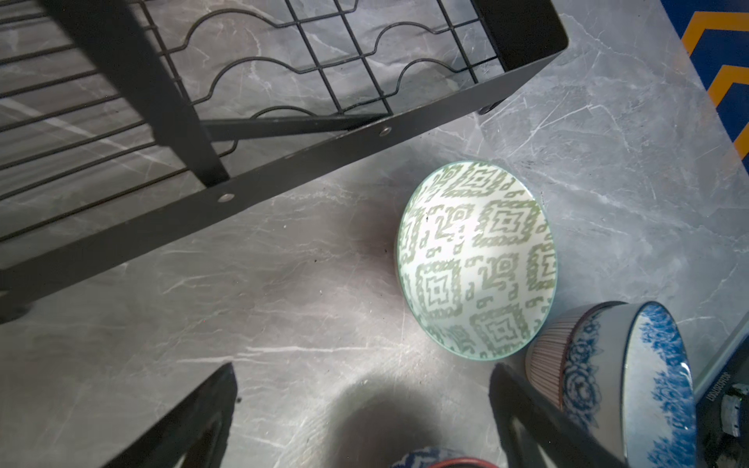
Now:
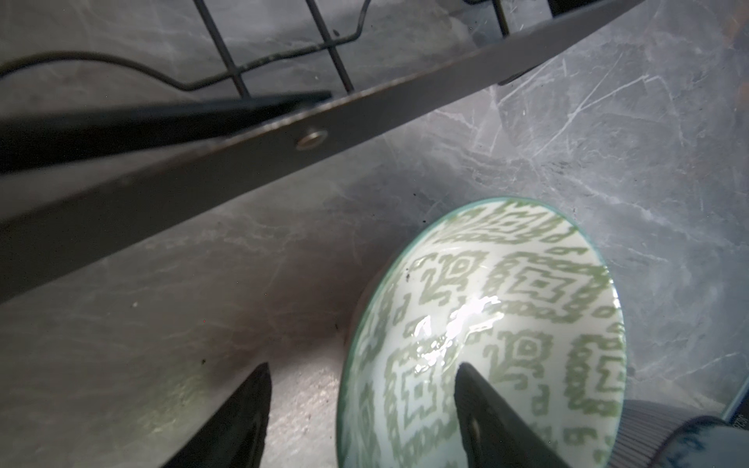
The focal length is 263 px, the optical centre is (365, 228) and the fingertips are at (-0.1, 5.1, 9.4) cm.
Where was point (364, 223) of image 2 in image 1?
[400, 193]
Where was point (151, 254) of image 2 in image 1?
[293, 201]
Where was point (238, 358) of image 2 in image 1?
[333, 261]
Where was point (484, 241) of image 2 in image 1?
[471, 196]
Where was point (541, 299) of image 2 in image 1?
[509, 231]
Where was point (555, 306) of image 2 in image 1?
[517, 233]
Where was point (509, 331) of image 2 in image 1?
[493, 257]
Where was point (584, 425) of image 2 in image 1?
[537, 296]
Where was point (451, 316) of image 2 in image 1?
[456, 248]
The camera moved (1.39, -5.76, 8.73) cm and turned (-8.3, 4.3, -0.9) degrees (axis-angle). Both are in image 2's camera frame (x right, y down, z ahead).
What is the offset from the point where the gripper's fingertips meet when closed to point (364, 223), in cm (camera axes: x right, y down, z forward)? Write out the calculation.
Same point in image 1: (400, 193)
Lens distortion: small
With the camera's turn undone = (400, 193) rotated by (8.3, -4.3, 0.9) degrees = (382, 154)
Parallax in y = 154 − 223 = -69 px
Pixels from centre = 154 − 228 = -74 px
Depth = (focal length × move down − pixels from centre × move ahead) ÷ parallax = (263 × (-5.76) − (-74) × 8.73) ÷ (-69) = (-1514.88 − (-646.02)) ÷ (-69) = -868.86 ÷ (-69) = 12.6 cm
Right of the camera = (x − centre x) × depth ÷ focal length = (364 − 365) × 12.6 ÷ 263 = 0.0 cm
Down from the camera = (y − centre y) × depth ÷ focal length = (223 − 228) × 12.6 ÷ 263 = -0.2 cm
Offset = (right, down, depth) − fingertips = (0.0, -0.2, 12.6) − (-0.1, 5.1, 9.4) = (0.1, -5.3, 3.2) cm
Between the fingers? no
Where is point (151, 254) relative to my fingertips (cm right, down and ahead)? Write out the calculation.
Same point in image 1: (293, 201)
Lens distortion: small
With the camera's turn undone = (293, 201) rotated by (8.3, -4.3, 0.9) degrees = (270, 159)
Parallax in x = 270 − 151 = 119 px
Pixels from centre = 270 − 365 = -95 px
Depth = (focal length × move right − pixels from centre × move ahead) ÷ parallax = (263 × 1.39 − (-95) × 8.73) ÷ 119 = (365.57 − (-829.35)) ÷ 119 = 1194.92 ÷ 119 = 10.0 cm
Right of the camera = (x − centre x) × depth ÷ focal length = (151 − 365) × 10.0 ÷ 263 = -8.1 cm
Down from the camera = (y − centre y) × depth ÷ focal length = (254 − 228) × 10.0 ÷ 263 = 1.0 cm
Offset = (right, down, depth) − fingertips = (-8.1, 1.0, 10.0) − (-0.1, 5.1, 9.4) = (-8.0, -4.1, 0.6) cm
Between the fingers? no
